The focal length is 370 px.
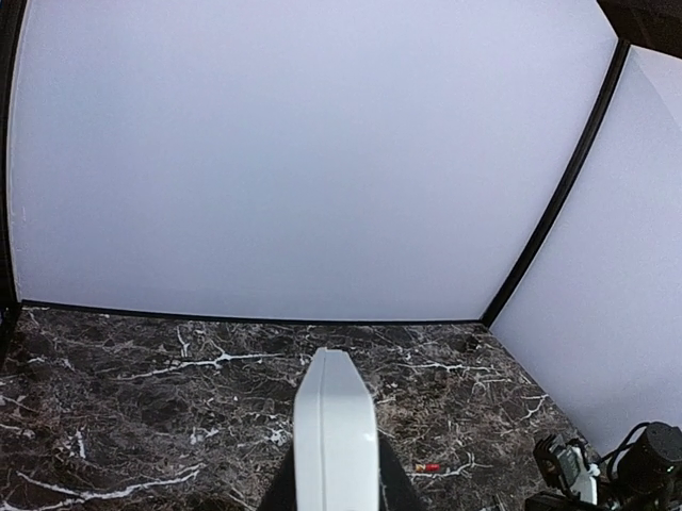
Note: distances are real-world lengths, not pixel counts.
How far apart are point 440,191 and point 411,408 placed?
42.4 centimetres

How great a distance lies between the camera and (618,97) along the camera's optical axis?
2.326 ft

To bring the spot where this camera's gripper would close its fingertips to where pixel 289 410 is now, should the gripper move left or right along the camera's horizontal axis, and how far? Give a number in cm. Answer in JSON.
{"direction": "left", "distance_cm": 6.6}

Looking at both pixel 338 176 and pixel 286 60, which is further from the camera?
pixel 338 176

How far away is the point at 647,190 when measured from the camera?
65.2 cm

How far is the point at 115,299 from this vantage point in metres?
0.559

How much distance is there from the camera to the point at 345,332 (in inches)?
29.10

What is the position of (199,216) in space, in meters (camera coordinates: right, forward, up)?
(-0.207, 0.547, 0.063)

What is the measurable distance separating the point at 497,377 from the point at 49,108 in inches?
39.49

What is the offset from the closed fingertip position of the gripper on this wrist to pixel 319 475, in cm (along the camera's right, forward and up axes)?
(-0.5, -3.6, 1.6)

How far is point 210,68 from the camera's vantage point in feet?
1.423

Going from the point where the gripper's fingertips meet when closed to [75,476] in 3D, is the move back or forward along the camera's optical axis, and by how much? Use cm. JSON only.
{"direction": "forward", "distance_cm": 19.9}

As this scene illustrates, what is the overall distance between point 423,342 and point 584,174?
638 millimetres

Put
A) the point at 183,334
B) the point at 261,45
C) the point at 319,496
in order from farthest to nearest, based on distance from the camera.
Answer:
the point at 183,334 > the point at 261,45 > the point at 319,496

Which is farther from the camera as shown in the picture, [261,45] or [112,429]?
[261,45]

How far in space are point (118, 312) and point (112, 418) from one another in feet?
0.770

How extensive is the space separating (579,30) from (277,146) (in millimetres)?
763

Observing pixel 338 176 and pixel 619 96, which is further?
pixel 619 96

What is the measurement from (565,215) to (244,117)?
0.867 m

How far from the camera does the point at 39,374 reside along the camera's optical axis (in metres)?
0.375

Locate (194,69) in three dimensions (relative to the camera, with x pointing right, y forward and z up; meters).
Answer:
(-0.185, 0.426, 0.253)

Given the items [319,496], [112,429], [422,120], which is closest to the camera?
[319,496]

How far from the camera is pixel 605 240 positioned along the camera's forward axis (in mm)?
754

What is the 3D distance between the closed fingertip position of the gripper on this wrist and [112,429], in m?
0.425

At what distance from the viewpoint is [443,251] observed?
0.816 meters

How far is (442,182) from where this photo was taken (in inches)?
27.68

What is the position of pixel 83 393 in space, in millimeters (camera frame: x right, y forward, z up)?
(-333, 389, -183)
